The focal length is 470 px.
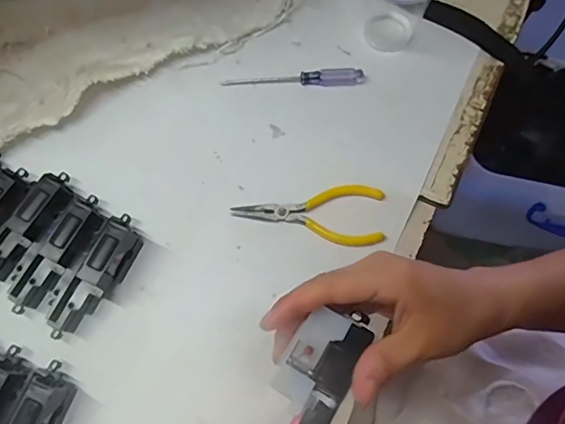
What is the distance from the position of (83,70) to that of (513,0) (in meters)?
0.42

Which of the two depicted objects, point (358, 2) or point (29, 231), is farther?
point (358, 2)

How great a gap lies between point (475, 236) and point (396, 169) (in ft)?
2.55

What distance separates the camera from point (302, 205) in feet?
1.31

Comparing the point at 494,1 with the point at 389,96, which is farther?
the point at 494,1

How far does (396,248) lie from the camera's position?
392 mm

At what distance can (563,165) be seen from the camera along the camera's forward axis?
1.11m

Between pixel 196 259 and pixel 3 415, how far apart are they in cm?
17.5

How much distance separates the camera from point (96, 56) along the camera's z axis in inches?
17.33

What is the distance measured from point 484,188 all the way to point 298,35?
1.617 ft

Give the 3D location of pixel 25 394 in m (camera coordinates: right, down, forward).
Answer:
(-0.179, 0.128, 0.323)

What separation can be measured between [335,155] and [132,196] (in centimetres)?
18.3

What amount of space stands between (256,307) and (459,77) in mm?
277

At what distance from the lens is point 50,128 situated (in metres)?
0.42

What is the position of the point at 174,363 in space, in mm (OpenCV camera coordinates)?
(-85, 118, 365)

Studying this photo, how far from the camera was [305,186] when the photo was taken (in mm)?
407

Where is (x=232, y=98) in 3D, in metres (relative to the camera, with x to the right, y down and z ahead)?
(-0.046, -0.104, 0.430)

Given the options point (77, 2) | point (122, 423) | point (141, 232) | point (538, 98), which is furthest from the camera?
point (538, 98)

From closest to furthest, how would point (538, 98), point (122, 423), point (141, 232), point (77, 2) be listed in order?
1. point (122, 423)
2. point (141, 232)
3. point (77, 2)
4. point (538, 98)

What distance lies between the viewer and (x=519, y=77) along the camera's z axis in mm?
1189

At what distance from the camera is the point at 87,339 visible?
37.2 cm

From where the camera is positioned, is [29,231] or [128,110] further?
[128,110]

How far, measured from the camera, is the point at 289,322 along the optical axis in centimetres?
24.9
